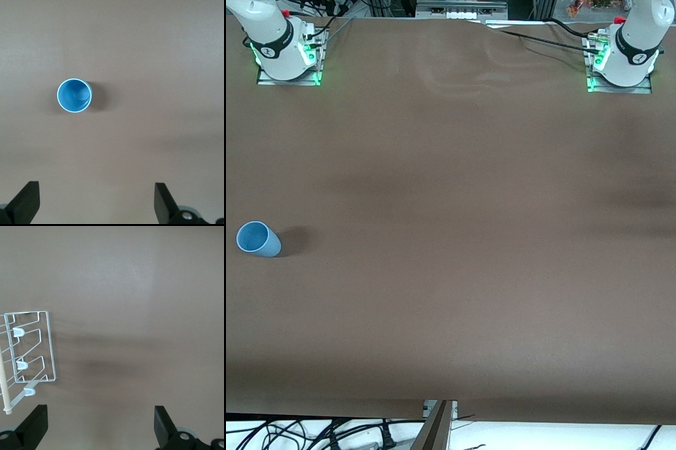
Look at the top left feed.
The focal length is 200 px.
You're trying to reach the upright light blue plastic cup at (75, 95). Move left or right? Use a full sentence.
To center on the upright light blue plastic cup at (75, 95), the arm must translate left.

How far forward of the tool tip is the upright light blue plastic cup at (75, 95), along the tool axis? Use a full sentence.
Depth-wise, along the approach, the upright light blue plastic cup at (75, 95) lies in front of the fingers by 39.3 cm.

